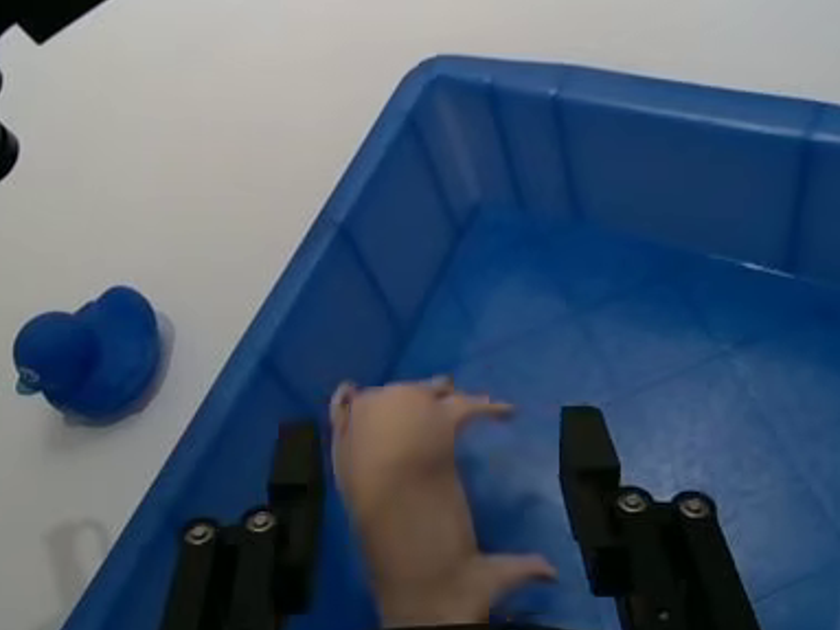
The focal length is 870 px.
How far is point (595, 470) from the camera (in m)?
0.155
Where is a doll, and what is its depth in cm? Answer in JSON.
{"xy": [409, 508], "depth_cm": 22.4}
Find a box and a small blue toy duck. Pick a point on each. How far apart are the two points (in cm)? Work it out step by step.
Box: pixel (702, 108), depth ≈ 25.1 cm
Small blue toy duck: pixel (91, 356), depth ≈ 31.0 cm
Difference in the image plane ≈ 21.6 cm
Depth difference = 31.0 - 25.1 = 5.9 cm
Total distance = √(difference in the image plane² + depth difference²) = √(21.6² + 5.9²) = 22.4 cm
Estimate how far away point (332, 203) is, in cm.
26.7
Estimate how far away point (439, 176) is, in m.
0.310
